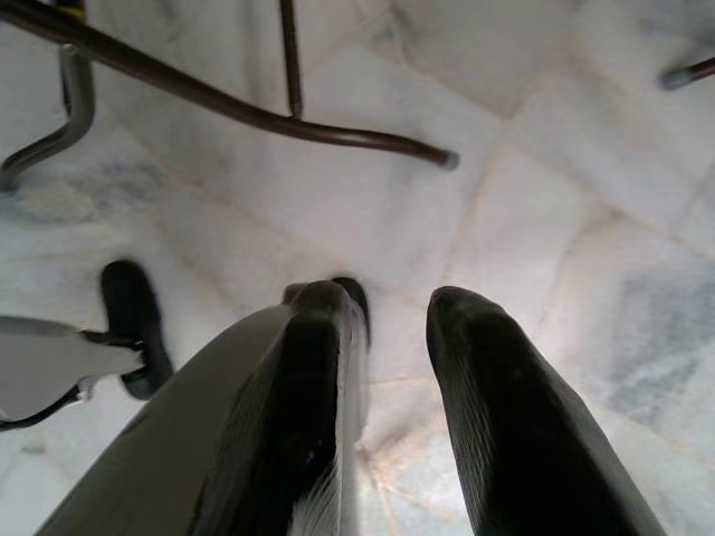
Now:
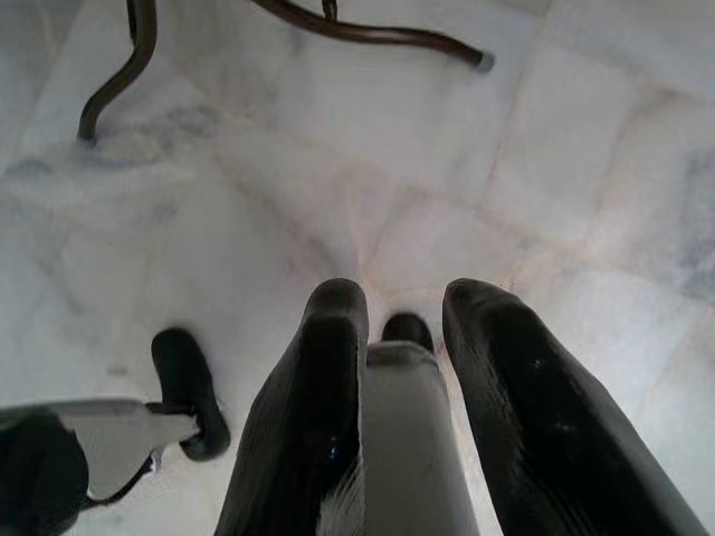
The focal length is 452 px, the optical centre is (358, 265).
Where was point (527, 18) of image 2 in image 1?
[495, 118]
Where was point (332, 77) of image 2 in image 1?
[291, 152]
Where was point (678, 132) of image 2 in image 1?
[620, 252]
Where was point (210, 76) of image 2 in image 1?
[157, 132]
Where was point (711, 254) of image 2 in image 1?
[635, 371]
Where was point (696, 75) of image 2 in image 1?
[641, 199]
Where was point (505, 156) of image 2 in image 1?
[460, 258]
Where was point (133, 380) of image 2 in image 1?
[50, 460]
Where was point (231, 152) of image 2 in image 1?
[176, 221]
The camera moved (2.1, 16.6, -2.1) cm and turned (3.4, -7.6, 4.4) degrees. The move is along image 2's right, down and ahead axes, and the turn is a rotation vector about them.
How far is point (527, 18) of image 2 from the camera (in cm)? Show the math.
Same point in image 1: (495, 118)
Lens distortion: small
With the camera's turn undone = (495, 118) rotated by (-3.4, 7.6, -4.4) degrees = (549, 128)
Parallax in y = 128 - 18 = 110 px
Pixels from centre = 128 - 265 = -137 px
Depth = (focal length * move down - pixels from centre * move ahead) / parallax = (452 * 16.6 - (-137) * (-2.1)) / 110 = (7503.2 - 287.7) / 110 = 7215.5 / 110 = 65.6 cm
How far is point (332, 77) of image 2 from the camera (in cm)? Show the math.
Same point in image 1: (291, 152)
Lens distortion: small
With the camera's turn undone = (291, 152) rotated by (-3.4, 7.6, -4.4) degrees = (345, 184)
Parallax in y = 184 - 77 = 107 px
Pixels from centre = 184 - 265 = -81 px
Depth = (focal length * move down - pixels from centre * move ahead) / parallax = (452 * 16.6 - (-81) * (-2.1)) / 107 = (7503.2 - 170.1) / 107 = 7333.1 / 107 = 68.5 cm
